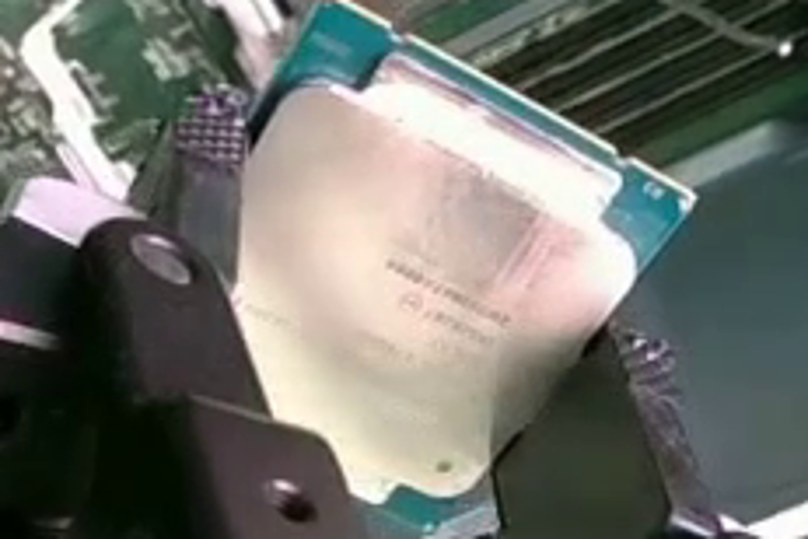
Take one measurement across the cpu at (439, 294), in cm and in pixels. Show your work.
Real size ≈ 3.9 cm
Edge pixels: (243, 184), (566, 366)
Size in the image = sqrt((566 - 243)^2 + (366 - 184)^2) = 371 px
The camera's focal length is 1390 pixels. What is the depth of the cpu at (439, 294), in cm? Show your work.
Depth = focal length * real size / size in the image = 1390 * 3.9 / 371 = 14.6 cm
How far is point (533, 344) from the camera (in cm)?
14.6
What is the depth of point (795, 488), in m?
0.25
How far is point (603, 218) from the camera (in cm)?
14.1
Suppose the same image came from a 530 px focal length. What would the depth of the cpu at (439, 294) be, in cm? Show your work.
Depth = focal length * real size / size in the image = 530 * 3.9 / 371 = 5.6 cm
